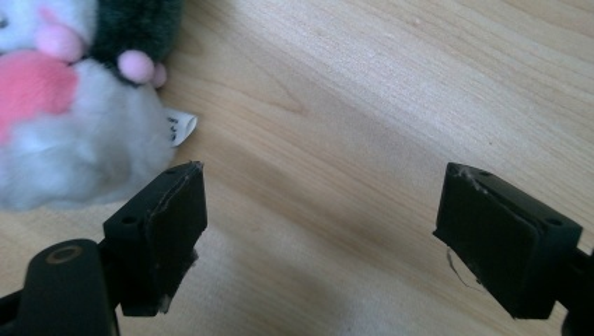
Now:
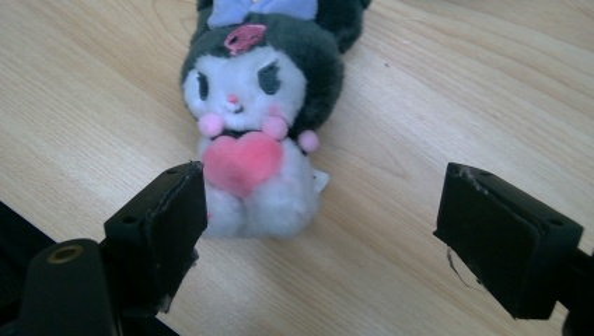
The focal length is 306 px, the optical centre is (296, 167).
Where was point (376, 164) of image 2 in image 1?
[264, 99]
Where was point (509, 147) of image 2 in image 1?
[433, 63]
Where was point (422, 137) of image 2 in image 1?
[321, 59]
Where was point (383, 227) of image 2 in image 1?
[278, 178]
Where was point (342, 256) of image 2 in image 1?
[229, 219]
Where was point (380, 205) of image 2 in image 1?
[272, 150]
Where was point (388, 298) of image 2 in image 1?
[290, 265]
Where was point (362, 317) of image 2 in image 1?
[259, 290]
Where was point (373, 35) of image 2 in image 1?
out of view
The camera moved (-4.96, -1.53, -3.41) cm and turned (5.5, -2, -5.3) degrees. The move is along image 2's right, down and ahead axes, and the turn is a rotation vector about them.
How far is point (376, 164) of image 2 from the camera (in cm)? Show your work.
Match in image 1: (264, 99)
Lens distortion: small
Without the rotation = (264, 99) rotated by (-5.5, 2, 5.3) degrees = (280, 127)
Shift in x = 280 - 376 = -96 px
Pixels from centre = 280 - 296 = -16 px
Depth = (focal length * move right - pixels from centre * move ahead) / shift = (306 * (-4.96) - (-16) * (-3.41)) / (-96) = (-1517.76 - 54.56) / (-96) = -1572.32 / (-96) = 16.4 cm
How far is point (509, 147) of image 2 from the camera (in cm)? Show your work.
Match in image 1: (433, 63)
Lens distortion: small
Without the rotation = (433, 63) rotated by (-5.5, 2, 5.3) degrees = (450, 107)
Shift in x = 450 - 509 = -59 px
Pixels from centre = 450 - 296 = 154 px
Depth = (focal length * move right - pixels from centre * move ahead) / shift = (306 * (-4.96) - 154 * (-3.41)) / (-59) = (-1517.76 - (-525.14)) / (-59) = -992.62 / (-59) = 16.8 cm
